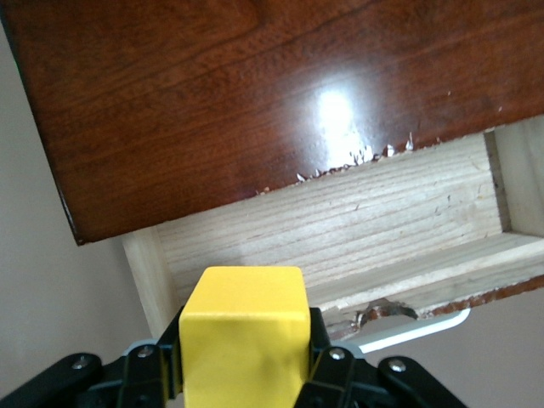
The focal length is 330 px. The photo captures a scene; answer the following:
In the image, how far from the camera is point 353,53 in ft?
0.642

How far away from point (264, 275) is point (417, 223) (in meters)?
0.191

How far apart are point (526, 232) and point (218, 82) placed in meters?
0.287

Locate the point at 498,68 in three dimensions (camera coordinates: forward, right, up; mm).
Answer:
(201, 139, 85)

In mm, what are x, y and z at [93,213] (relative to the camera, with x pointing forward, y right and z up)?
(193, -106, -5)

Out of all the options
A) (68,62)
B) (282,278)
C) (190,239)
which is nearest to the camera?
(282,278)

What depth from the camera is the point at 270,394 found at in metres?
0.127

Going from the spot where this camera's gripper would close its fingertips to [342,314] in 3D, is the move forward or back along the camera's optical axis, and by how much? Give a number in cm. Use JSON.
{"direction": "forward", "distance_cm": 8.1}

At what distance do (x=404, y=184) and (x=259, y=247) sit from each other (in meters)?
0.139

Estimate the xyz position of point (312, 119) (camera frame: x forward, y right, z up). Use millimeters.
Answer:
(197, 23, 51)

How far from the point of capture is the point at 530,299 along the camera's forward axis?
1.408 feet

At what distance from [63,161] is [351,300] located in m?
0.218

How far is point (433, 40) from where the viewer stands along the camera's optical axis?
0.198 m

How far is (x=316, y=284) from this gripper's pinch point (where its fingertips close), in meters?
0.137

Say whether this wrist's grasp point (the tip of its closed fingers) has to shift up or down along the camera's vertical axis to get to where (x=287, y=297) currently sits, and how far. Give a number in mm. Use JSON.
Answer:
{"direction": "up", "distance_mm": 21}

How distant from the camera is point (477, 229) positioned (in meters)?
0.299

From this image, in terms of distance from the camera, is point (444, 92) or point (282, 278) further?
point (444, 92)

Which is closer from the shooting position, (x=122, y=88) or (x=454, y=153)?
(x=122, y=88)

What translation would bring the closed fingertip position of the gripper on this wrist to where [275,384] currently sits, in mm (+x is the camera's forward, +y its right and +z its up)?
(-37, 11, -10)

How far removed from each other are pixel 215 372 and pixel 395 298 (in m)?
0.168

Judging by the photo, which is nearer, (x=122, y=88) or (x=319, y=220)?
(x=122, y=88)

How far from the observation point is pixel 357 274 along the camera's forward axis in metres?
0.292

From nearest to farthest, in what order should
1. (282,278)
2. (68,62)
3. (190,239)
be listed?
(282,278)
(68,62)
(190,239)

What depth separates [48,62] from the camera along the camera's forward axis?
18.5 cm

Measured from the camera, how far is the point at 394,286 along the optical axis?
0.256 meters

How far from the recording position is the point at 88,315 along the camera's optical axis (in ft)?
0.959

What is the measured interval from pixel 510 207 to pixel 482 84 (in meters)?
0.149
